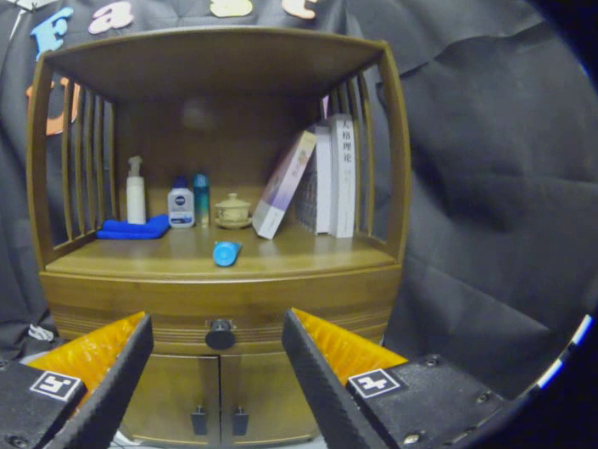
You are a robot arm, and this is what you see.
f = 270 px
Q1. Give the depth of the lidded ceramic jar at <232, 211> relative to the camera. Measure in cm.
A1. 59cm

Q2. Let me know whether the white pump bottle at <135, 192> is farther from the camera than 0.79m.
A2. no

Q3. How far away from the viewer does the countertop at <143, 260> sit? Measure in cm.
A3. 36cm

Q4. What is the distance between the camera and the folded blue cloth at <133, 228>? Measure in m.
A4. 0.48m

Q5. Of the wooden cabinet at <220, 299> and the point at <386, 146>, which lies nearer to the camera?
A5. the wooden cabinet at <220, 299>

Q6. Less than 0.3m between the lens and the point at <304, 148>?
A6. no

